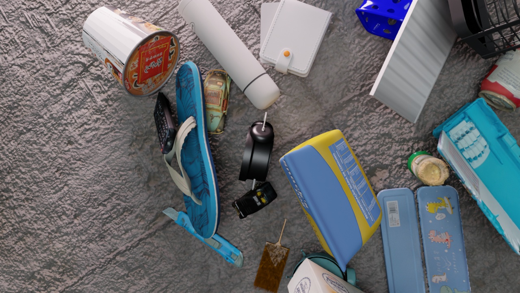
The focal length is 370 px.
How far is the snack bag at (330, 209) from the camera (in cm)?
53.1
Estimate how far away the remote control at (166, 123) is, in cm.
61.0
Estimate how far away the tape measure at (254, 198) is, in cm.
62.2
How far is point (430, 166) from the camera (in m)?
0.535
